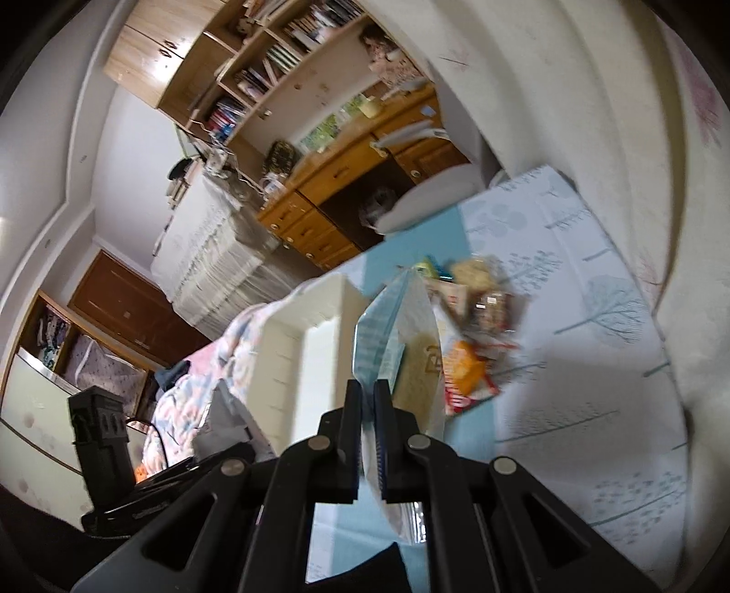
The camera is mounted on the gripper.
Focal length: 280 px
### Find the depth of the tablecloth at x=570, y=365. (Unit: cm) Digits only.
24.3

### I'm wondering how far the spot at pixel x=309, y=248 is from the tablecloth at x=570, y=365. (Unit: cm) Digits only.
157.6

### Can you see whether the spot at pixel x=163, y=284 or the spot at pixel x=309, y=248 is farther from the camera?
spot at pixel x=163, y=284

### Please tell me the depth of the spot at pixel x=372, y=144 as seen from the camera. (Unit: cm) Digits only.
106.3

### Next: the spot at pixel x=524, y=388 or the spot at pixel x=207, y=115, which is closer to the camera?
spot at pixel x=524, y=388

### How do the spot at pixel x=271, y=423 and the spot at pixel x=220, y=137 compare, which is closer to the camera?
spot at pixel x=271, y=423

